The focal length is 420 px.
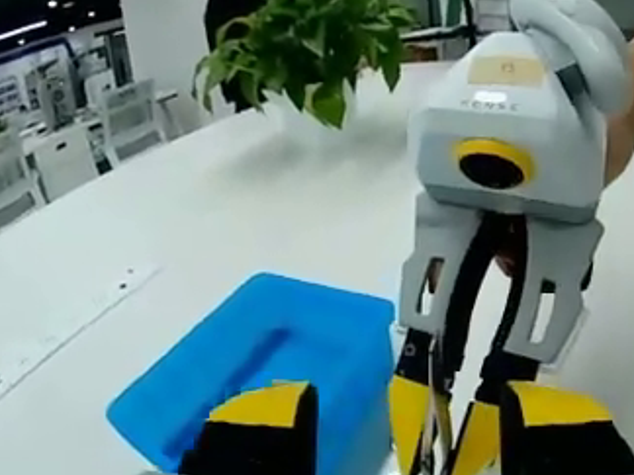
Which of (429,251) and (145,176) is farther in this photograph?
(145,176)

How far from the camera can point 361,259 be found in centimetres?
41.4

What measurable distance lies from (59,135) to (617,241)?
107.34 inches

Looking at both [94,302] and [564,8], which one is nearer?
[564,8]

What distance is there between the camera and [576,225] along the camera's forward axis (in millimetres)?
145

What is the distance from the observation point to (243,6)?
1.314 meters

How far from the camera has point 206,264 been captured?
1.524 ft

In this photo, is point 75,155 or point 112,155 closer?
point 75,155

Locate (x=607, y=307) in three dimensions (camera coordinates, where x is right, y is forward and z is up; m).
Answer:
(0.224, 0.264, -0.062)

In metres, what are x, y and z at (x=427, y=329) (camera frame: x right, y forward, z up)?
(0.046, 0.169, -0.040)

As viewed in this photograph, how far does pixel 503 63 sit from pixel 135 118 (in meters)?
2.990

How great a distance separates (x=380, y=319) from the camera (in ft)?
0.822

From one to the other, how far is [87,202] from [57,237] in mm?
161

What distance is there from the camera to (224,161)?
829 mm

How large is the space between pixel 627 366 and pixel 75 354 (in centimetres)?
47.4

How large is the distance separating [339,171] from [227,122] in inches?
28.03

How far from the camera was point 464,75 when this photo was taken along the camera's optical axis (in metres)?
0.123

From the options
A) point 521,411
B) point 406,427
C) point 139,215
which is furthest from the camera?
point 139,215

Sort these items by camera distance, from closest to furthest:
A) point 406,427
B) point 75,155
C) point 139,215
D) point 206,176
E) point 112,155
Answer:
point 406,427 → point 139,215 → point 206,176 → point 75,155 → point 112,155

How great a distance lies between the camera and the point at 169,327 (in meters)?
0.373

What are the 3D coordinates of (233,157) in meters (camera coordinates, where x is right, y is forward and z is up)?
(-0.179, 0.849, 0.164)

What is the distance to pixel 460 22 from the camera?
1.792m

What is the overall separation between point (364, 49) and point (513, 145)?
56.5cm
